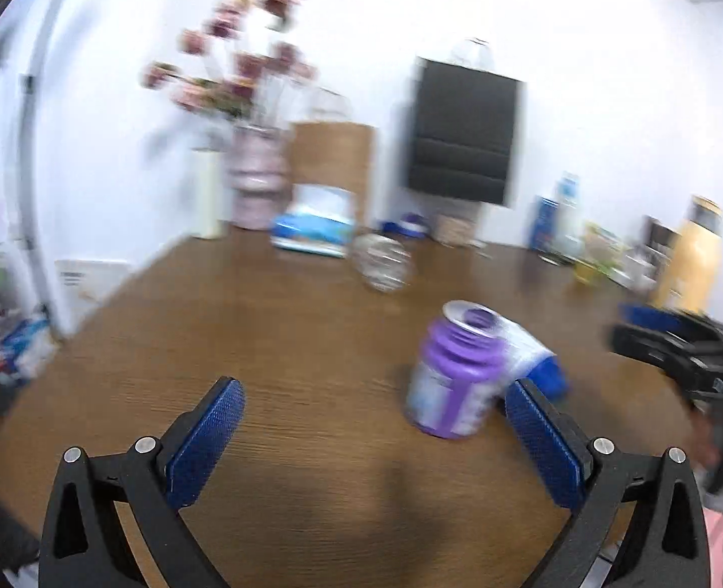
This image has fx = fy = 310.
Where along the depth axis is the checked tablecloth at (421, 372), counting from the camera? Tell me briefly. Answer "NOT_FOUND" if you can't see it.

NOT_FOUND

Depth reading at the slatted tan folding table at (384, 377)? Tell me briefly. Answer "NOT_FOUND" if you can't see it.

NOT_FOUND

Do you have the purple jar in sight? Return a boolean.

true

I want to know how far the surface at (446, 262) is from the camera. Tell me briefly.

The surface at (446, 262) sits about 62.0 cm away.

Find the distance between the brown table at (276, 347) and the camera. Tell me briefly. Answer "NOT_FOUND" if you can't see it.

Its depth is about 31.4 cm.

